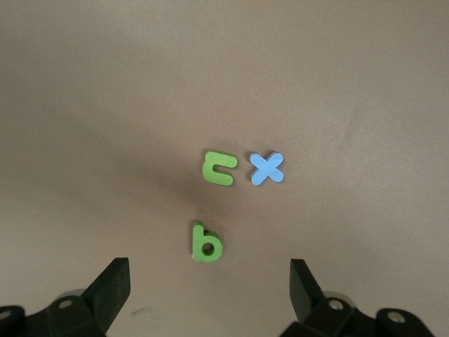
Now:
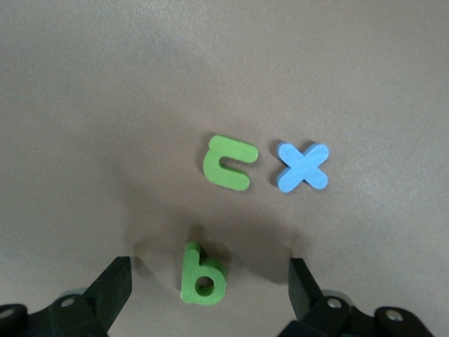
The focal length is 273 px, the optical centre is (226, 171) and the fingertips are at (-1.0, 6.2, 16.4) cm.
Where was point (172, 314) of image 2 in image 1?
[187, 269]
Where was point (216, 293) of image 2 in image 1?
[216, 253]
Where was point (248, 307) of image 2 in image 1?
[238, 262]
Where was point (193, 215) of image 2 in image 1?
[197, 202]
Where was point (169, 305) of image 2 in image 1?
[185, 263]
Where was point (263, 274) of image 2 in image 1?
[247, 240]
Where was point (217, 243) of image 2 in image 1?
[214, 220]
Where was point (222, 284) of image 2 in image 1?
[219, 247]
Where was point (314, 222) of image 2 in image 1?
[278, 203]
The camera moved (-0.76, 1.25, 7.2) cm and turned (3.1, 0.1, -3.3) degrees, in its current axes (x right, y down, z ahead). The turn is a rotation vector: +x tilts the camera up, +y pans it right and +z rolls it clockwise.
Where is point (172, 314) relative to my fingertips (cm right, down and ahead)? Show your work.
Same point in image 1: (187, 269)
Lens distortion: small
With the camera's turn undone = (187, 269) rotated by (-3.1, -0.1, 3.3) degrees = (180, 284)
Parallax in y = 284 - 314 = -30 px
Pixels from centre = 284 - 171 = 113 px
Depth = (focal length · move down - pixels from centre · move ahead) / parallax = (273 · 1.25 - 113 · 7.2) / (-30) = (341.25 - 813.6) / (-30) = -472.35 / (-30) = 15.7 cm
Right of the camera = (x - centre x) · depth / focal length = (172 - 226) · 15.7 / 273 = -3.1 cm
Down from the camera = (y - centre y) · depth / focal length = (314 - 171) · 15.7 / 273 = 8.2 cm
Offset = (right, down, depth) - fingertips = (-3.1, 8.2, 15.7) - (-1.0, 6.2, 16.4) = (-2.1, 2.0, -0.7) cm
Between the fingers? no
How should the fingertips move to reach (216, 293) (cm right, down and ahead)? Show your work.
Same point in image 1: (216, 253)
Lens distortion: small
With the camera's turn undone = (216, 253) rotated by (-3.1, -0.1, 3.3) degrees = (210, 269)
Parallax in y = 269 - 293 = -24 px
Pixels from centre = 269 - 171 = 98 px
Depth = (focal length · move down - pixels from centre · move ahead) / parallax = (273 · 1.25 - 98 · 7.2) / (-24) = (341.25 - 705.6) / (-24) = -364.35 / (-24) = 15.2 cm
Right of the camera = (x - centre x) · depth / focal length = (216 - 226) · 15.2 / 273 = -0.6 cm
Down from the camera = (y - centre y) · depth / focal length = (293 - 171) · 15.2 / 273 = 6.8 cm
Offset = (right, down, depth) - fingertips = (-0.6, 6.8, 15.2) - (-1.0, 6.2, 16.4) = (0.4, 0.6, -1.2) cm
Between the fingers? yes
